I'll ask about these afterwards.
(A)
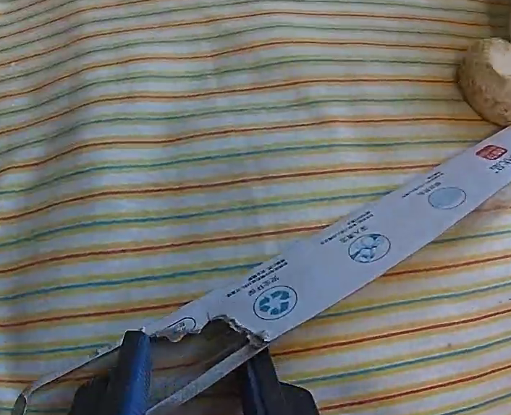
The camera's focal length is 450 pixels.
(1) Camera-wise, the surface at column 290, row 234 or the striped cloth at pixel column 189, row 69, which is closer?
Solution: The surface at column 290, row 234.
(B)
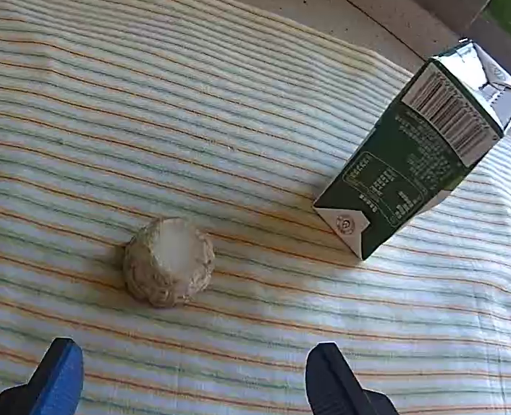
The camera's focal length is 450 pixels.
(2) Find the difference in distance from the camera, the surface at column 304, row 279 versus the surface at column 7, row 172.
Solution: 0.034 m.
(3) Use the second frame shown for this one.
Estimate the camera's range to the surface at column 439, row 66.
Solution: 0.153 m.
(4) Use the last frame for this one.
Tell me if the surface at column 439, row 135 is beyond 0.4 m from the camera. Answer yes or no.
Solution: No.
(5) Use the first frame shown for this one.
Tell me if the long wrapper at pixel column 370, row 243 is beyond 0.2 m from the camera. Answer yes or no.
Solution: No.
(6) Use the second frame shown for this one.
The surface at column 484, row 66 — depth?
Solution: 0.175 m.
